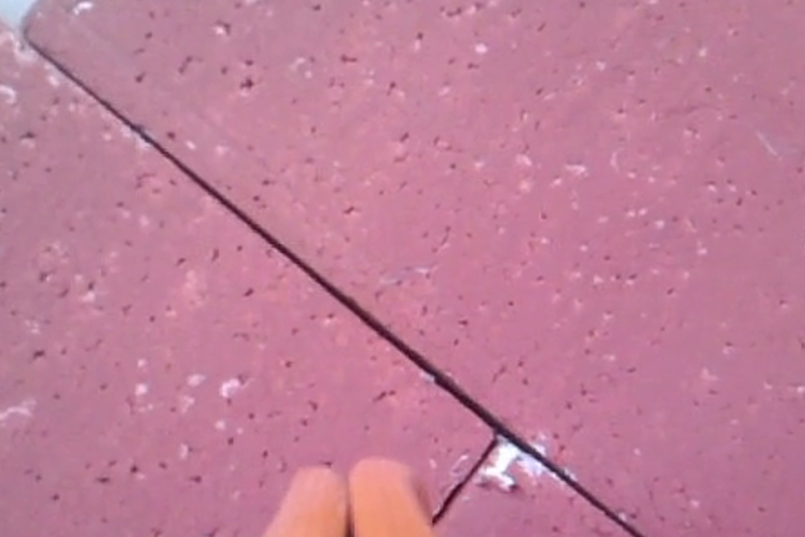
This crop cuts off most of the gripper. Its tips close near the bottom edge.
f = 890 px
Sighting down the gripper, is the second-row brick at (55,407) within 3 centimeters of that line? (yes/no)
No.
How far ahead, along the approach direction, is the second-row brick at (55,407) from the gripper fingers (centimeters)?
5.3
